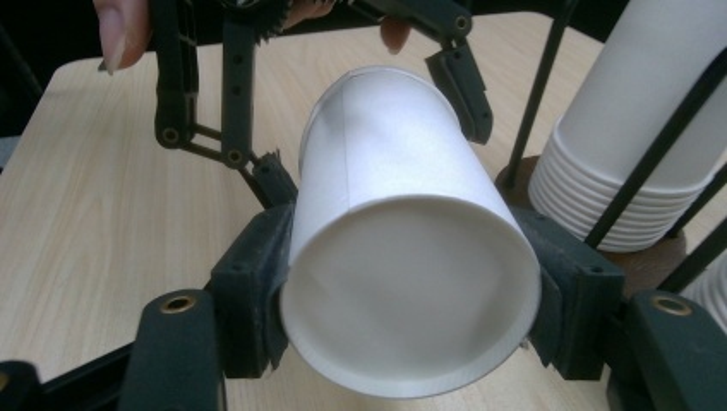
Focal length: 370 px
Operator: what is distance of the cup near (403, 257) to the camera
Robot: around 6.4 cm
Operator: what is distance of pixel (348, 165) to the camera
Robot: around 7.3 cm
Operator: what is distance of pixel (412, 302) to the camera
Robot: around 6.9 cm
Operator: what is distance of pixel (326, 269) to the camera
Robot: around 6.4 cm
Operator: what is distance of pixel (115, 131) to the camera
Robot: around 29.6 cm
